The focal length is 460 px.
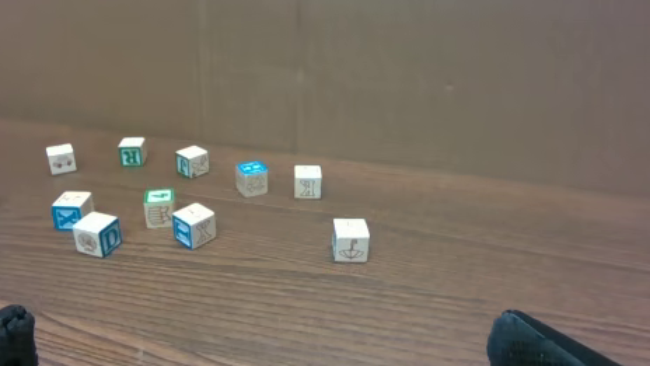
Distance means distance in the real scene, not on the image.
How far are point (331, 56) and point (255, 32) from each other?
0.355ft

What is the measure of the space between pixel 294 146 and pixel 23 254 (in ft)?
1.222

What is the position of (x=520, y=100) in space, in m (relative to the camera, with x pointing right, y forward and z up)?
(0.233, 0.571, 0.100)

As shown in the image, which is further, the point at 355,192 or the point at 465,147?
the point at 465,147

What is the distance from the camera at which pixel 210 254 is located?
1.405 feet

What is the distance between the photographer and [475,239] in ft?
1.577

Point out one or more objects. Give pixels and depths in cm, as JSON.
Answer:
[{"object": "cardboard wall", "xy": [391, 41], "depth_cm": 57.0}]

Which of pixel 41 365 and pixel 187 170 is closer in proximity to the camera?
pixel 41 365

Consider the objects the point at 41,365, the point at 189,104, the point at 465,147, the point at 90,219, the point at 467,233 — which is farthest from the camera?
the point at 189,104

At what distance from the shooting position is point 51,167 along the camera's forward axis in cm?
54.7

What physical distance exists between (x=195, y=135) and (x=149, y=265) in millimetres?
322

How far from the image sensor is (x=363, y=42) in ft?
1.897

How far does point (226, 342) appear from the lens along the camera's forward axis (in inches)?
13.18

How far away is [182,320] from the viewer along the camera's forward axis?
0.350 metres

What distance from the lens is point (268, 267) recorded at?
417 mm

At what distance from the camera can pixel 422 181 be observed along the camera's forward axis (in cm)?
59.5

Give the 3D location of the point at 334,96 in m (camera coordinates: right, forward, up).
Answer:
(0.011, 0.616, 0.118)

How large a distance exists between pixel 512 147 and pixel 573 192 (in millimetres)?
88
